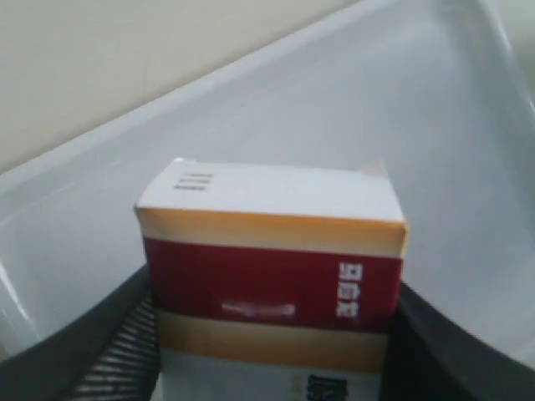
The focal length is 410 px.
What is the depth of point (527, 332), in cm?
21.4
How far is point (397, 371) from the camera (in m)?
0.090
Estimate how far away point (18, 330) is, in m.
0.179
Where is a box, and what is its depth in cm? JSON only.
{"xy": [276, 261], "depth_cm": 8.5}
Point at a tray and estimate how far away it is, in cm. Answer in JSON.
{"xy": [413, 83], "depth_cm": 19.8}
